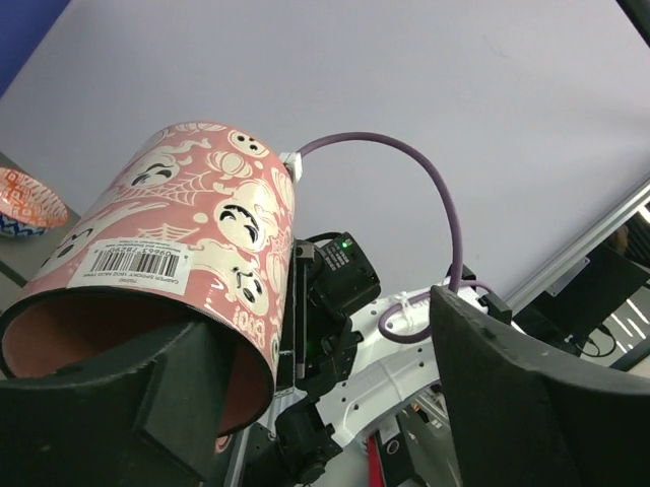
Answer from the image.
What distance is the surface at (224, 39) from the camera at? Tell me briefly. It's about 677 mm away.
How far off is the surface at (224, 39) from the surface at (59, 320)? Tell me briefly. They're about 671 mm apart.
i need the depth for the surface at (100, 98)
Tell me briefly. 697 mm, roughly.
From the surface at (170, 45), how far is the surface at (276, 422)? Tell me briefly. Roughly 634 mm in a straight line.
Between the surface at (276, 422) and the surface at (270, 338), which is at greater depth? Tell me briefly. It's the surface at (276, 422).
Kindly provide the distance between the surface at (270, 338) and the surface at (436, 375). Tell me briefly. Straight line: 441 mm.
